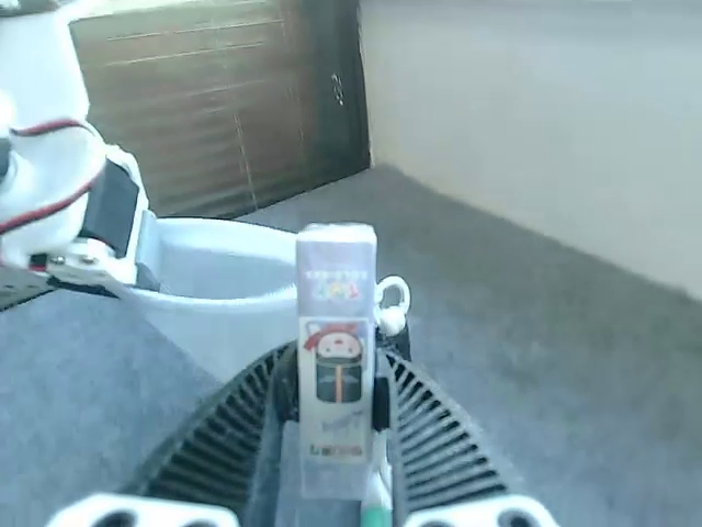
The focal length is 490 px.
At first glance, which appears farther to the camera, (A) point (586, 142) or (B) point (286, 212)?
(B) point (286, 212)

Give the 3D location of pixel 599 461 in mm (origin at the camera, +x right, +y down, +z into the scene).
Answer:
(154, 130, 326)

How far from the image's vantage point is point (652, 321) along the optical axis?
0.435 meters

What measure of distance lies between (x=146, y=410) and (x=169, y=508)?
36.2 centimetres

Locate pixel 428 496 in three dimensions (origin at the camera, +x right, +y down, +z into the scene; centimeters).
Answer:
(1.0, 3.8, 8.0)

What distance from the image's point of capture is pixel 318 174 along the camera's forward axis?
2.447 feet

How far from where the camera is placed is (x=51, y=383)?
429 mm

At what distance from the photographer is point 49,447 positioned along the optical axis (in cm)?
37.2

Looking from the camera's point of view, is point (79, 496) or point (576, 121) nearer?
point (79, 496)

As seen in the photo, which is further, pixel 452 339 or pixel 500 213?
pixel 500 213

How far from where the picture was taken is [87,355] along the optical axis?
45.5cm

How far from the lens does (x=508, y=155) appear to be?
571 millimetres

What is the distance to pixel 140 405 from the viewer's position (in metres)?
0.398

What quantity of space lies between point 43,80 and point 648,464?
0.386 m

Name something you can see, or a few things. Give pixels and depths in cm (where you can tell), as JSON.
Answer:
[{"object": "open pouch", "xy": [208, 291]}, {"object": "eraser", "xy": [337, 286], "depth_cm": 10.7}]

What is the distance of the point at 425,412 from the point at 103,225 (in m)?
0.133

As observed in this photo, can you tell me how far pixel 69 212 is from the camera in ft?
0.519

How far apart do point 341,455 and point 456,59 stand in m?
0.552
